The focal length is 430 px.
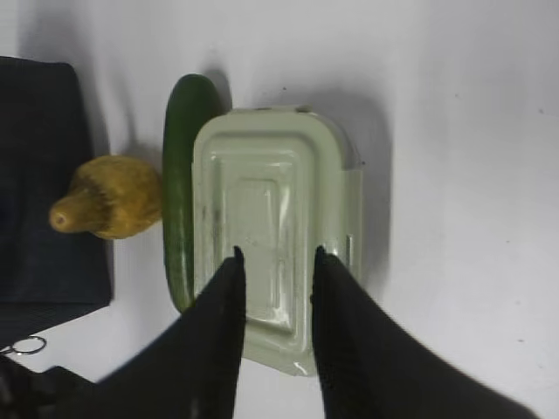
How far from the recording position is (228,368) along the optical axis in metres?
0.094

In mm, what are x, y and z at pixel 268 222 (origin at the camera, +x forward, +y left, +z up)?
(230, 7, -15)

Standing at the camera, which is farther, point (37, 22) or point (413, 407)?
point (37, 22)

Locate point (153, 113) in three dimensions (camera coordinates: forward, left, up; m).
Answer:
(0.361, 0.108, 0.067)

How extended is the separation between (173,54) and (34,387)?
1.491ft

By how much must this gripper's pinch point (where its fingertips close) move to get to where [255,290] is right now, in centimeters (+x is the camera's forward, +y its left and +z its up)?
(11.8, 1.3, -2.9)

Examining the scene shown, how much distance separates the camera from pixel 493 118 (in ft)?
0.722

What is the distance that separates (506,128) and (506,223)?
0.157 ft

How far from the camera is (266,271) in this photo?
23.4cm

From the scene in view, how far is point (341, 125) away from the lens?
26.7 cm

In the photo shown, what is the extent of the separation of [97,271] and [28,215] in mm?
82

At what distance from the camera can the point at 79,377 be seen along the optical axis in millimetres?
468

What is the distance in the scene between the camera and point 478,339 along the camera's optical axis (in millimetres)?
232

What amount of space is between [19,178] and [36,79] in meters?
0.090

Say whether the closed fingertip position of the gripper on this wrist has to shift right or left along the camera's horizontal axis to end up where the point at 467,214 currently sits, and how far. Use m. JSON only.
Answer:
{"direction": "right", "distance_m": 0.101}

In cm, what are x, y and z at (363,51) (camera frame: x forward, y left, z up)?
(25.5, -4.9, 8.5)

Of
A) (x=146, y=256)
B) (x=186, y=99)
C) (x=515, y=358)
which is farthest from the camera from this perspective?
(x=146, y=256)

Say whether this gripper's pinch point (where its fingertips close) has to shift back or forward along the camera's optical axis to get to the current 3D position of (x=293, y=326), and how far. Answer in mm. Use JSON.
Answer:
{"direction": "forward", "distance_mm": 106}

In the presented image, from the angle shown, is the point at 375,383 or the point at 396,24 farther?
the point at 396,24

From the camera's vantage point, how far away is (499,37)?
0.217 metres

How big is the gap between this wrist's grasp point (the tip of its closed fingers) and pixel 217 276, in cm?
2.4

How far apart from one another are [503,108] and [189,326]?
0.653ft

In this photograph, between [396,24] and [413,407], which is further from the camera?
[396,24]

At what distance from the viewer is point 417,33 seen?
23.8 cm

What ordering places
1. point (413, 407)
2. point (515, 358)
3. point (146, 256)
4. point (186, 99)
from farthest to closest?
point (146, 256)
point (186, 99)
point (515, 358)
point (413, 407)

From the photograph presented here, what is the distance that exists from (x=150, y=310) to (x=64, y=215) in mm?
132

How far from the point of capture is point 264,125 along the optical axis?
0.752 feet
